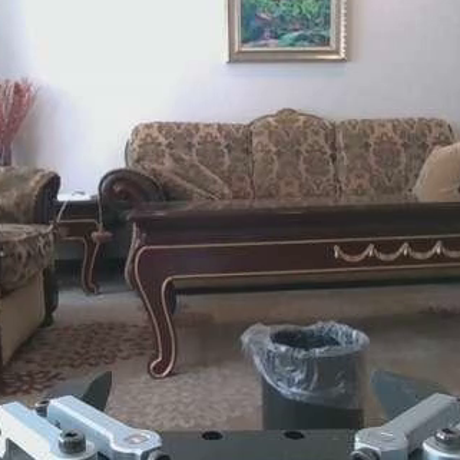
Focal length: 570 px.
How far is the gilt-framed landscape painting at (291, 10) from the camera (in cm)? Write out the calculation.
Physical size ≈ 77.5 cm
Opposite edges: (228, 10), (344, 10)
Size in the image = 344 − 228 = 116 px
Depth = focal length × physical size / size in the image = 570 × 77.5 / 116 = 380.8 cm
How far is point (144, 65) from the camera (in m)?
3.708
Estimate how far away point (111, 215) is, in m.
2.989
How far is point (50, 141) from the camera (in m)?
3.726
